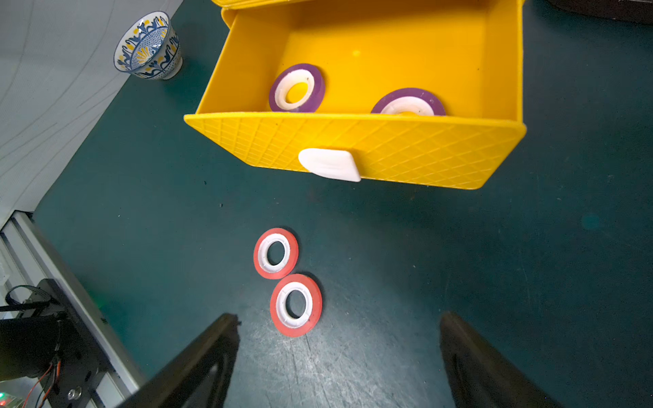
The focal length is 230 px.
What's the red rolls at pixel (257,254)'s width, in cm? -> Probably around 5 centimetres.
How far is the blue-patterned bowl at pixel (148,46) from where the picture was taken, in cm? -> It's about 42 centimetres away.
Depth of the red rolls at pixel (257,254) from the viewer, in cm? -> Its depth is about 26 centimetres.
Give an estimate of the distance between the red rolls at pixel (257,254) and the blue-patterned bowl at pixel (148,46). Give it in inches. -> Looks like 18 inches.
